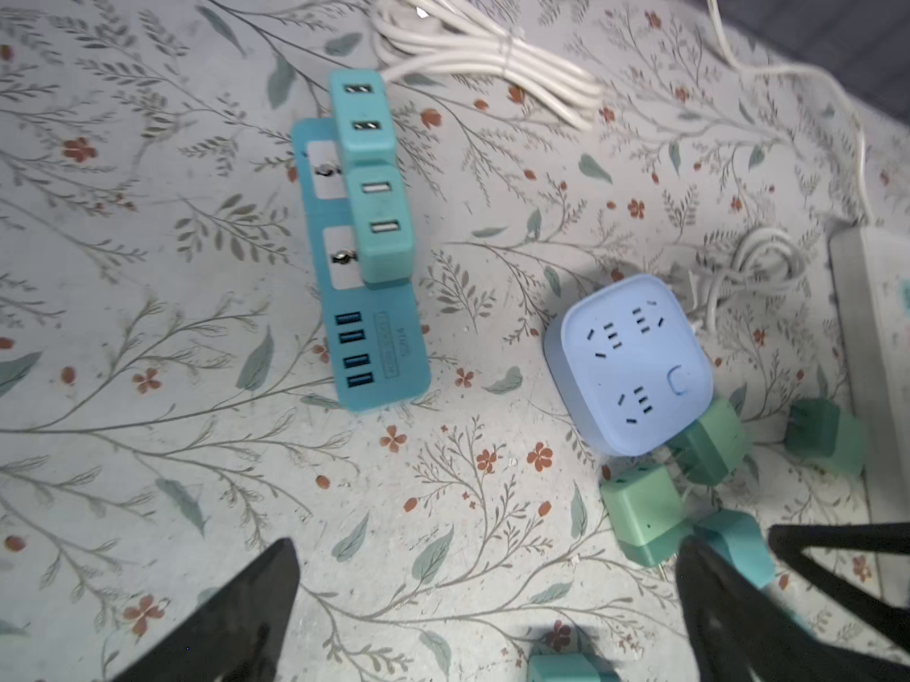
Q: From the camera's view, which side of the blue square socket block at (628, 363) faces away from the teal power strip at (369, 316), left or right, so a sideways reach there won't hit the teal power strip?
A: right
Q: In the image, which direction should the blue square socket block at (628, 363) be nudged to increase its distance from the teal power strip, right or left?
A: right
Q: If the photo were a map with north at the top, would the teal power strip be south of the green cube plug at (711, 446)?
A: no
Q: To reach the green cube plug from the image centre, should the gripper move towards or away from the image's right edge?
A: towards
